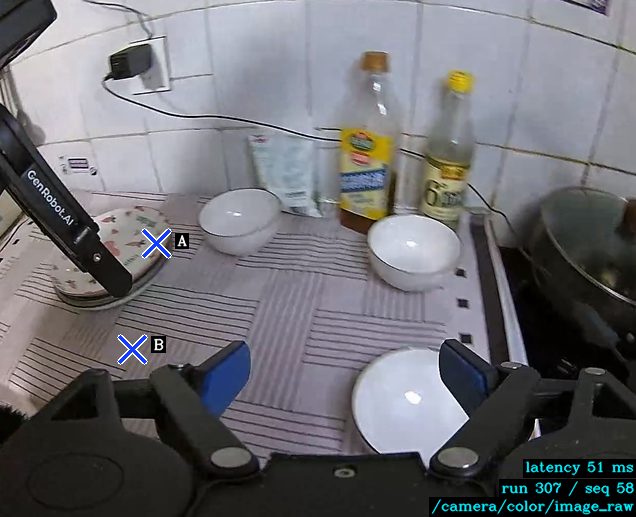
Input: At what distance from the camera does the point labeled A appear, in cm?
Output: Approximately 52.7 cm
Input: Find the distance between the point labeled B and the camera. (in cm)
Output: Approximately 41.8 cm
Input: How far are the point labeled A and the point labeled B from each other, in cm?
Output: Approximately 16.9 cm
